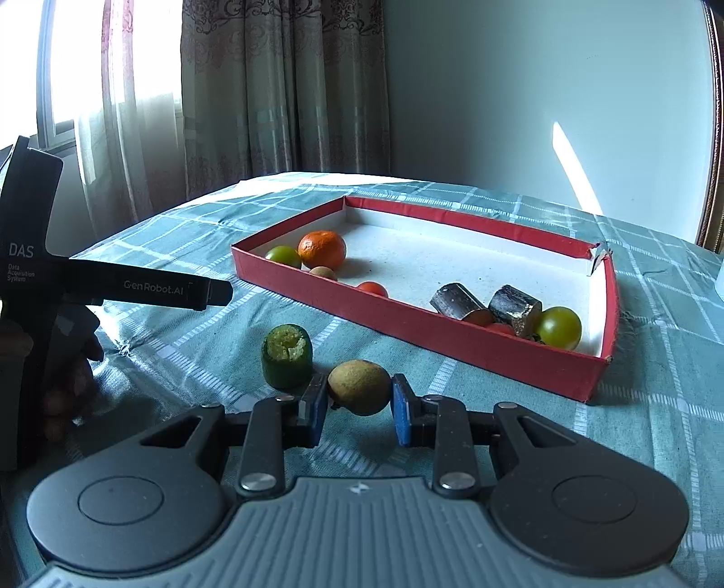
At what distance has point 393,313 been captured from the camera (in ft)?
0.713

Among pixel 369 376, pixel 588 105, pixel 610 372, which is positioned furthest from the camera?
pixel 588 105

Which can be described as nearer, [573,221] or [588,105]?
[573,221]

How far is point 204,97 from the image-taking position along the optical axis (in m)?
0.806

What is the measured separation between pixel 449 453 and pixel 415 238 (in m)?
0.330

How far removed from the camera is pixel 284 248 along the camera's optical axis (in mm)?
293

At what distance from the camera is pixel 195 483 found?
0.051 metres

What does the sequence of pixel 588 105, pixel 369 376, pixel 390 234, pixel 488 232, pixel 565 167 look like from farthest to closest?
pixel 565 167 > pixel 588 105 > pixel 390 234 > pixel 488 232 > pixel 369 376

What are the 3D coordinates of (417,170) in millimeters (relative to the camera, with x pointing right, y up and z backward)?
(242, 527, -1286)

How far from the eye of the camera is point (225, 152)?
936 millimetres

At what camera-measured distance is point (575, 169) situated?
0.850 meters

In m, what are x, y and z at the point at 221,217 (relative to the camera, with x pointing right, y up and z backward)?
(-0.212, 0.130, -0.487)

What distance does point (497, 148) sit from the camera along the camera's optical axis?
1.019 meters

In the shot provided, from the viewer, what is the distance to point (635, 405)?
0.505ft

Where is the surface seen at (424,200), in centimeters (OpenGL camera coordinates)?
(10.4, 15.7, -50.6)

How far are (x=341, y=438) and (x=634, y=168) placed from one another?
1.086 m

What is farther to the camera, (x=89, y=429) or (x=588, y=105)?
(x=588, y=105)

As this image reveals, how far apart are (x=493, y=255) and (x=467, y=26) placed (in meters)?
1.091

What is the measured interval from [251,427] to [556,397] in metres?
0.177

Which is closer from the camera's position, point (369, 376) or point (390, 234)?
point (369, 376)

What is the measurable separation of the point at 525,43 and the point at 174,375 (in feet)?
4.080

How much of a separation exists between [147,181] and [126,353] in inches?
31.68

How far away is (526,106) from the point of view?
0.873 metres
